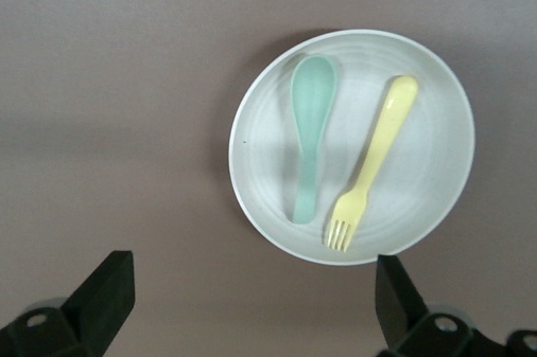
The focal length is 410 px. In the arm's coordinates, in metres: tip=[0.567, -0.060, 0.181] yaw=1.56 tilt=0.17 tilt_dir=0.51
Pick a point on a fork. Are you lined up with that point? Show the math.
Fork: at (349, 207)
Going straight down, the gripper lands at: (250, 148)
Offset right in the image: about 0.085 m
Offset up in the image: about -0.058 m
Image right, in the arm's axes = (cos(yaw), sin(yaw)) = (cos(1.56), sin(1.56)) = (0.011, 1.000)
Image up, in the arm's axes = (-sin(yaw), cos(yaw)) = (-1.000, 0.011)
Move = offset right * image right + offset up * image up = 0.085 * (0.011, 1.000) + (-0.058) * (-1.000, 0.011) = (0.059, 0.084) m
Goal = tip + move = (0.567, -0.060) + (0.059, 0.084) = (0.626, 0.024) m
Length of the move = sqrt(0.059^2 + 0.084^2) = 0.103 m
Lined up (within 0.02 m)? 0.103 >= 0.02, so no
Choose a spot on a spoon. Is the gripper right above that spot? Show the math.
Spoon: at (314, 75)
Going straight down, the gripper lands at: (250, 148)
Offset right in the image: about 0.051 m
Offset up in the image: about 0.060 m
Image right, in the arm's axes = (cos(yaw), sin(yaw)) = (cos(1.56), sin(1.56)) = (0.011, 1.000)
Image up, in the arm's axes = (-sin(yaw), cos(yaw)) = (-1.000, 0.011)
Move = offset right * image right + offset up * image up = 0.051 * (0.011, 1.000) + 0.060 * (-1.000, 0.011) = (-0.059, 0.052) m
Goal = tip + move = (0.567, -0.060) + (-0.059, 0.052) = (0.508, -0.008) m
Length of the move = sqrt((-0.059)^2 + 0.052^2) = 0.079 m
Lined up (within 0.02 m)? 0.079 >= 0.02, so no
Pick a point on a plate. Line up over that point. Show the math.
Plate: at (420, 180)
Going straight down, the gripper lands at: (250, 148)
Offset right in the image: about 0.149 m
Offset up in the image: about -0.038 m
Image right, in the arm's axes = (cos(yaw), sin(yaw)) = (cos(1.56), sin(1.56)) = (0.011, 1.000)
Image up, in the arm's axes = (-sin(yaw), cos(yaw)) = (-1.000, 0.011)
Move = offset right * image right + offset up * image up = 0.149 * (0.011, 1.000) + (-0.038) * (-1.000, 0.011) = (0.040, 0.149) m
Goal = tip + move = (0.567, -0.060) + (0.040, 0.149) = (0.607, 0.089) m
Length of the move = sqrt(0.040^2 + 0.149^2) = 0.154 m
Lined up to begin with (within 0.02 m)? 0.154 >= 0.02, so no
